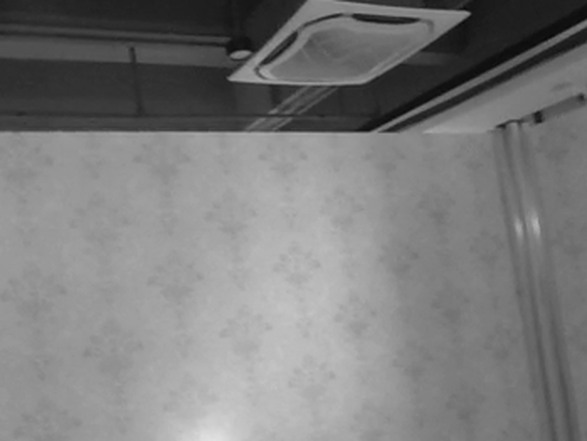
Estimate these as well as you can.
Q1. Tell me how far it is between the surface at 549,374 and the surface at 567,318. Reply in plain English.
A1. Estimated: 0.075 meters.

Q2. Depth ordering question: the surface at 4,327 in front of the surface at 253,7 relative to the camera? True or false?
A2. True.

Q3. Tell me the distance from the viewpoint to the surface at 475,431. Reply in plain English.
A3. Somewhere near 0.818 meters.

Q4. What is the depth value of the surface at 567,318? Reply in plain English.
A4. I'd say 0.869 meters.

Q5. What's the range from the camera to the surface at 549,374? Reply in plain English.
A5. Somewhere near 0.862 meters.

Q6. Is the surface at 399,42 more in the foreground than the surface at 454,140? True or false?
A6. False.

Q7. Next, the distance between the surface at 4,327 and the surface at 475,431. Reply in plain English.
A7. ~0.568 meters

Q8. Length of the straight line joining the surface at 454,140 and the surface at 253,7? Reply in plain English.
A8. About 2.974 meters.

